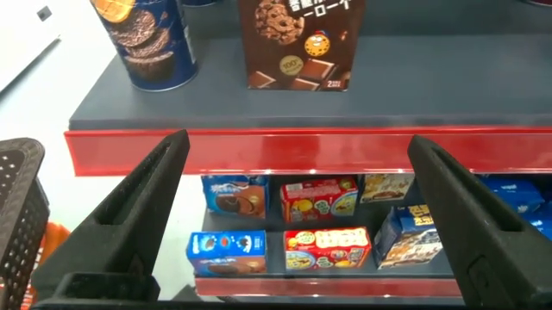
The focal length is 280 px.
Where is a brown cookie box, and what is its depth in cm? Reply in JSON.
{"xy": [297, 43], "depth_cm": 20.6}
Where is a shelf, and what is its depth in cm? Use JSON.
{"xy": [432, 103], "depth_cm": 22.9}
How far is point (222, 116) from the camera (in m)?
0.224
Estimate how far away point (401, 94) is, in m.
0.238
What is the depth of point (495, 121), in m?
0.220
